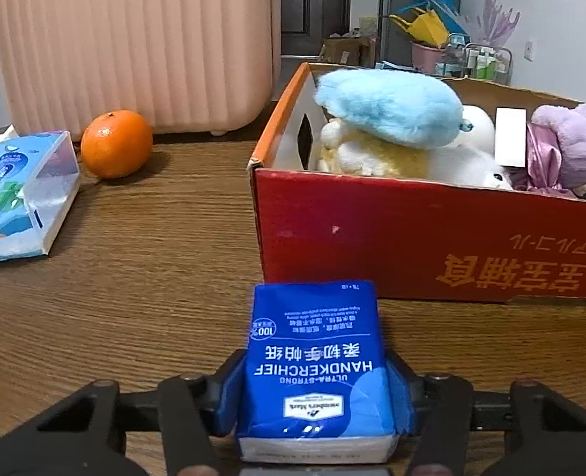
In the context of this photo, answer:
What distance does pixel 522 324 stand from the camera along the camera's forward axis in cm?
18.1

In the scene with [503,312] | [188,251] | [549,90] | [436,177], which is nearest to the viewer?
[503,312]

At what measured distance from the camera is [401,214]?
0.541 ft

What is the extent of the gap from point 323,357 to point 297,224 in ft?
0.20

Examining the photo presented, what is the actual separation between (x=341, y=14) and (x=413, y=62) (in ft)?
6.50

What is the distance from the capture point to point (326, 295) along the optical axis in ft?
0.53

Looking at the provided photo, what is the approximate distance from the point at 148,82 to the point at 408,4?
2.63m

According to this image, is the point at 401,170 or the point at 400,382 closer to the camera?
the point at 400,382

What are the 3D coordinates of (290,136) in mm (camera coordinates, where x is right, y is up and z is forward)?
(-2, 58, 225)

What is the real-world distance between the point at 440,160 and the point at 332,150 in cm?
6.5

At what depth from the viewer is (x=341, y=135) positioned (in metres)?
0.24

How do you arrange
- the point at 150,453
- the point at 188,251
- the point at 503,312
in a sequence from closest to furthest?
the point at 150,453
the point at 503,312
the point at 188,251

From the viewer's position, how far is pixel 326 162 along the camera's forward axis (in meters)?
0.24

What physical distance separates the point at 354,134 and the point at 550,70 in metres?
1.52

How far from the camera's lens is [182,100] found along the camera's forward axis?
0.34 metres

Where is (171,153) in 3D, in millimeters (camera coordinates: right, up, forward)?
(-113, 79, 356)

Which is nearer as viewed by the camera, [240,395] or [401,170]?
[240,395]

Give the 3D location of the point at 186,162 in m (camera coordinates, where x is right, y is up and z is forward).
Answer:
(-0.093, 0.067, 0.340)

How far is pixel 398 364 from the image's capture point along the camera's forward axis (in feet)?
0.41

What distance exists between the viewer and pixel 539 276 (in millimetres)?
176

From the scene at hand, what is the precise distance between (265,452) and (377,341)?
0.06 m

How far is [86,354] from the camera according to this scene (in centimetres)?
17.4

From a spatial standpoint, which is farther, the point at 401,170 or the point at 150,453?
the point at 401,170
